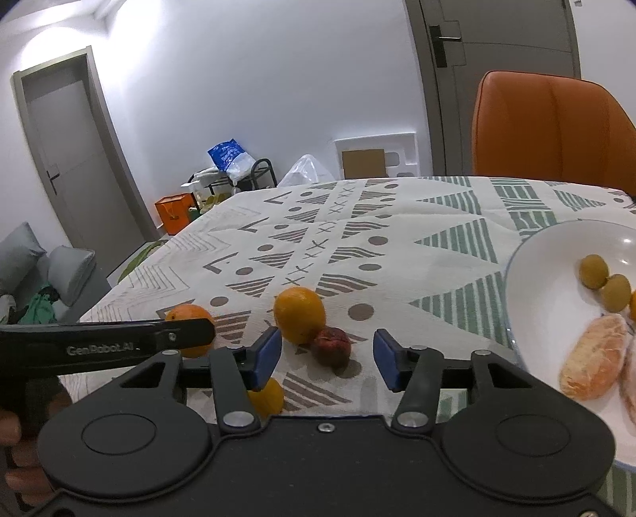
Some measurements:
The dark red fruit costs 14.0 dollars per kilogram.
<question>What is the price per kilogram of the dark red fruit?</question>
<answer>The dark red fruit costs 14.0 dollars per kilogram.</answer>
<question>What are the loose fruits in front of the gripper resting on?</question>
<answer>A table with a patterned cloth</answer>
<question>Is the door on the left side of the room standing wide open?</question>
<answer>No, the door on the left is shut.</answer>
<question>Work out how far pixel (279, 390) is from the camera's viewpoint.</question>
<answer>15.9 cm.</answer>
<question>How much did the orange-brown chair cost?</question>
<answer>Can't tell from the photo</answer>
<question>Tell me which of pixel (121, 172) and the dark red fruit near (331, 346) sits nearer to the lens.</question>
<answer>The dark red fruit near (331, 346).</answer>
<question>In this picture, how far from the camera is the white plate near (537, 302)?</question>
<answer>15.6 cm.</answer>
